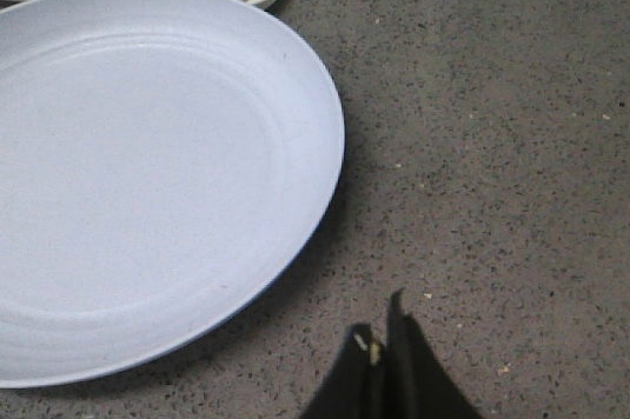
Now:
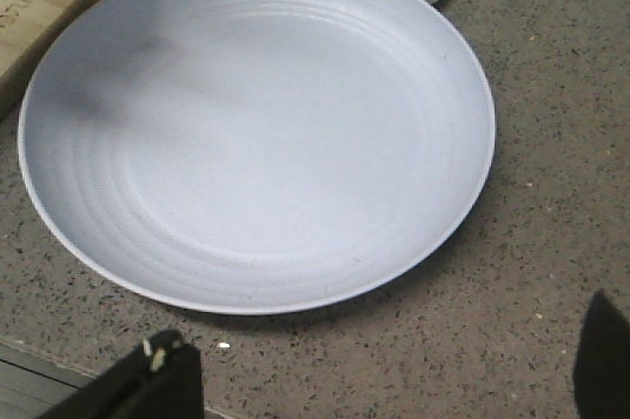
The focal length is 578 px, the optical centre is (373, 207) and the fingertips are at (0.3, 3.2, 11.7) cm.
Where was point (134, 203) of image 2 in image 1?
out of view
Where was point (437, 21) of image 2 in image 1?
[270, 24]
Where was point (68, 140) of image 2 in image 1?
out of view
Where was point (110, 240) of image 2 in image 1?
out of view
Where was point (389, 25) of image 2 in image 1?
[223, 37]
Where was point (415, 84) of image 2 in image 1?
[261, 91]
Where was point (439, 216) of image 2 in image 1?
[304, 221]
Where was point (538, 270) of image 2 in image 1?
[420, 249]
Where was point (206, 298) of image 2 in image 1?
[51, 370]
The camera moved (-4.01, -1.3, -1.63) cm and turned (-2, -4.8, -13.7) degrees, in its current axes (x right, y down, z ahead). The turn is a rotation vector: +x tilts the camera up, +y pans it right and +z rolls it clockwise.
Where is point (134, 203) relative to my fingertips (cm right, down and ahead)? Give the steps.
In image 1: out of view, so can't triangulate
Depth by eye ≈ 28.4 cm
Right of the camera = (x − centre x) × depth ÷ focal length = (134 − 373) × 28.4 ÷ 578 = -11.7 cm
Down from the camera = (y − centre y) × depth ÷ focal length = (203 − 207) × 28.4 ÷ 578 = -0.2 cm
From the fingertips = (right, down, depth) − fingertips = (-11.7, -0.2, 28.4) − (0.3, 3.2, 11.7) = (-12.0, -3.4, 16.7) cm
Between the fingers? no
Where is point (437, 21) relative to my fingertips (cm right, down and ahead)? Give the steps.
In image 1: (270, 24)
Lens distortion: small
Corrected for the turn = (270, 24) rotated by (2, 4.8, 13.7) degrees = (367, -10)
Parallax in x = 367 − 437 = -70 px
Pixels from centre = 367 − 373 = -6 px
Depth = (focal length × move right − pixels from centre × move ahead) ÷ parallax = (578 × (-4.01) − (-6) × (-1.63)) ÷ (-70) = (-2317.78 − 9.78) ÷ (-70) = -2327.56 ÷ (-70) = 33.3 cm
Right of the camera = (x − centre x) × depth ÷ focal length = (437 − 373) × 33.3 ÷ 578 = 3.7 cm
Down from the camera = (y − centre y) × depth ÷ focal length = (21 − 207) × 33.3 ÷ 578 = -10.7 cm
From the fingertips = (right, down, depth) − fingertips = (3.7, -10.7, 33.3) − (0.3, 3.2, 11.7) = (3.4, -13.9, 21.6) cm
Between the fingers? no
